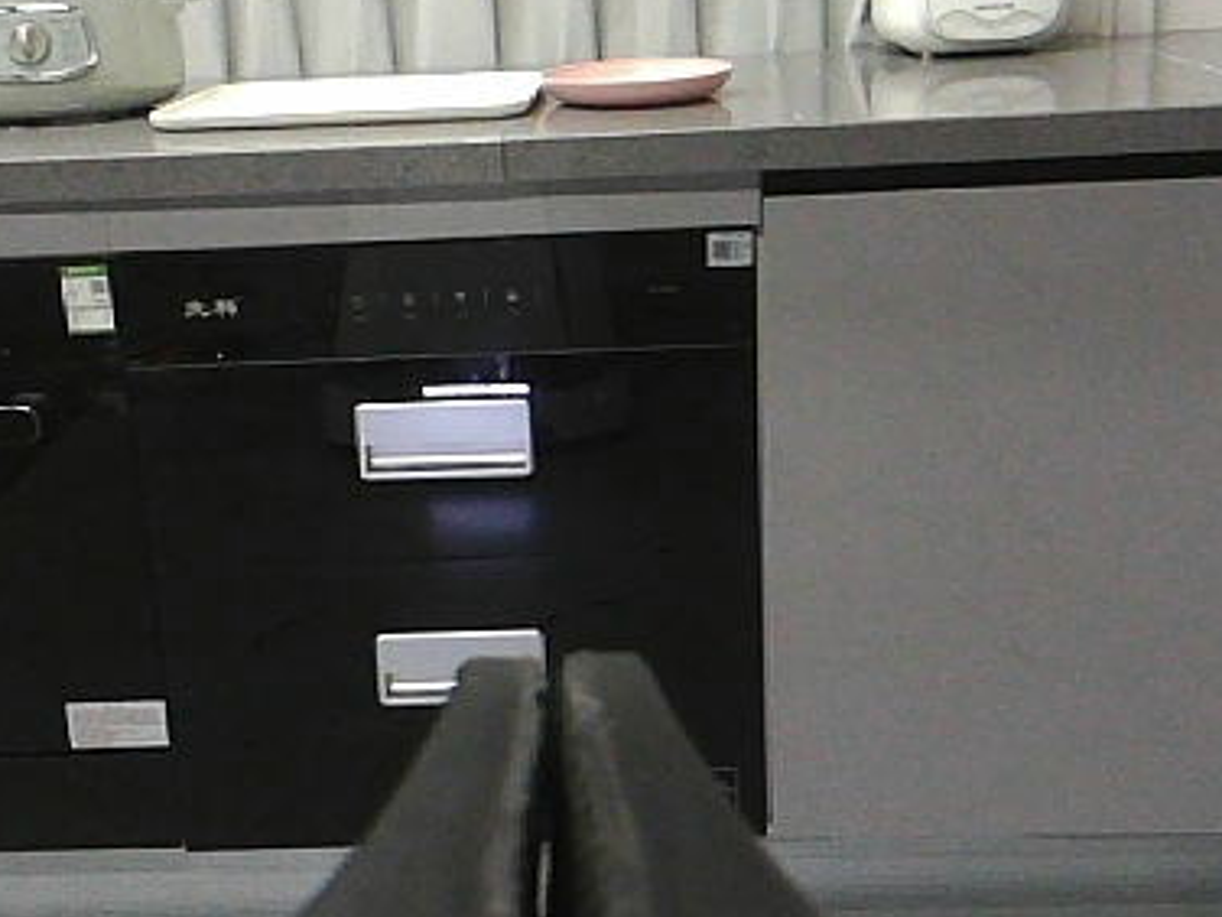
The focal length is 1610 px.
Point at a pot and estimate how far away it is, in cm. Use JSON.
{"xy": [24, 47], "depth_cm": 159.5}
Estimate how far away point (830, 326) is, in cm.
146.1
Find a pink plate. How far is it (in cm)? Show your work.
Location: (596, 82)
Endpoints: (544, 82), (723, 82)
Apparent size = 723 − 544 = 179 px
Actual size ≈ 18.3 cm
Distance from the camera = focal length × actual size ÷ apparent size = 1610 × 18.3 ÷ 179 = 164.6 cm
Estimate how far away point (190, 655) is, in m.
1.553
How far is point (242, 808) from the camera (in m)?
1.598
